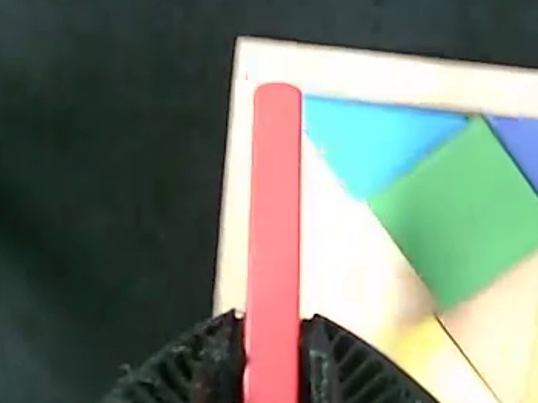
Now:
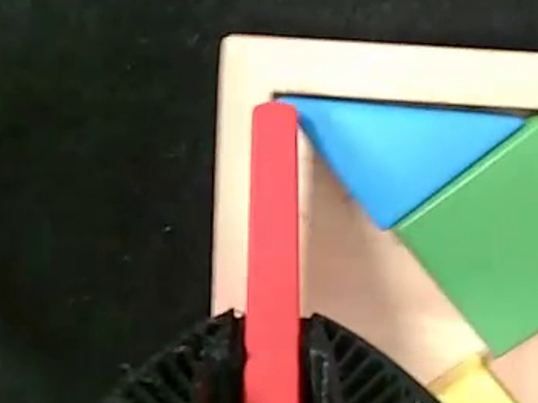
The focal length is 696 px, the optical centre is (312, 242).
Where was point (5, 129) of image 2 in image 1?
[59, 114]
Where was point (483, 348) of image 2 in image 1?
[434, 304]
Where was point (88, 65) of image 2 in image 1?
[130, 65]
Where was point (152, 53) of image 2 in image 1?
[182, 57]
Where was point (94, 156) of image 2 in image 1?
[129, 137]
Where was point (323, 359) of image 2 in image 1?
on the gripper
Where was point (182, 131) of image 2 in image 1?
[201, 120]
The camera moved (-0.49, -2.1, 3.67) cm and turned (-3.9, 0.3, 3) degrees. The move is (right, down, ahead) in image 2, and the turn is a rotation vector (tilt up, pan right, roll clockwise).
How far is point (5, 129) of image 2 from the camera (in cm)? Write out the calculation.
Match in image 1: (59, 114)
Lens distortion: small
Without the rotation = (59, 114) rotated by (3.9, -0.3, -3) degrees = (43, 78)
Parallax in y = 78 - 129 = -51 px
Pixels from centre = 78 - 242 = -164 px
Depth = (focal length * move down - pixels from centre * move ahead) / parallax = (696 * (-2.1) - (-164) * 3.67) / (-51) = (-1461.6 - (-601.88)) / (-51) = -859.72 / (-51) = 16.9 cm
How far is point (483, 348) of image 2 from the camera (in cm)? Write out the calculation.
Match in image 1: (434, 304)
Lens distortion: small
Without the rotation = (434, 304) rotated by (3.9, -0.3, -3) degrees = (432, 250)
Parallax in y = 250 - 348 = -98 px
Pixels from centre = 250 - 242 = 8 px
Depth = (focal length * move down - pixels from centre * move ahead) / parallax = (696 * (-2.1) - 8 * 3.67) / (-98) = (-1461.6 - 29.36) / (-98) = -1490.96 / (-98) = 15.2 cm
